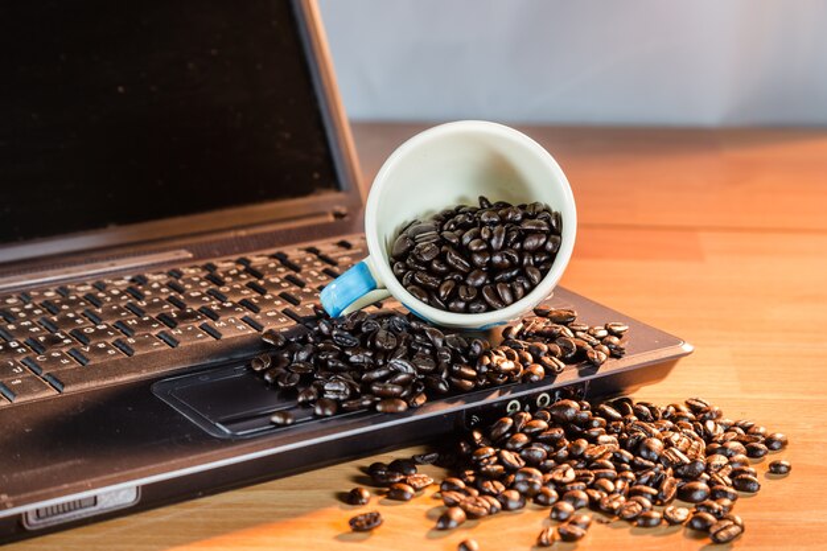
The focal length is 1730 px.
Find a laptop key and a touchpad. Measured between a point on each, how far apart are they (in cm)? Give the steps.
Laptop key: pixel (94, 353), depth ≈ 59.2 cm
Touchpad: pixel (229, 401), depth ≈ 55.9 cm
Difference across the image ≈ 5.2 cm
Depth difference = 59.2 − 55.9 = 3.3 cm
Distance = √(difference across the image² + depth difference²) = √(5.2² + 3.3²) = 6.2 cm
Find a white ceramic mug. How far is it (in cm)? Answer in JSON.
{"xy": [445, 186], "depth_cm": 64.0}
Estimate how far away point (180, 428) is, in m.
0.535
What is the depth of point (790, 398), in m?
0.621
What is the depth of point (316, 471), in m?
0.556
